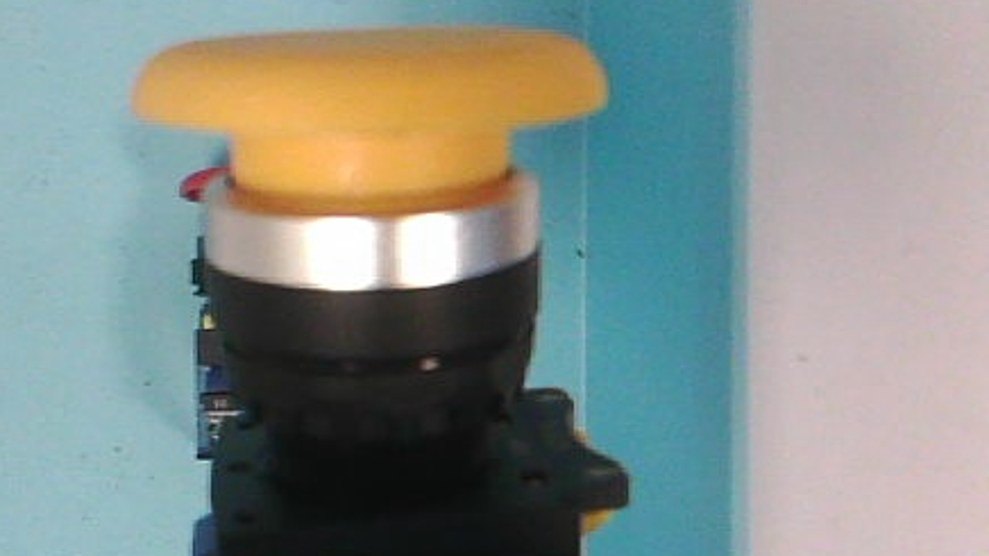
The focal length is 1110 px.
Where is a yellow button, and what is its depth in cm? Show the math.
Pixel: (377, 116)
Endpoints: (367, 31), (373, 208)
Size in pixels = √((373 - 367)² + (208 - 31)²) = 177 px
Actual size ≈ 1.5 cm
Depth = focal length · actual size / size in pixels = 1110 · 1.5 / 177 = 9.4 cm
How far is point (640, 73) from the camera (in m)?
0.285
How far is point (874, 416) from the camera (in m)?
0.338
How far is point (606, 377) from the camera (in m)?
0.310
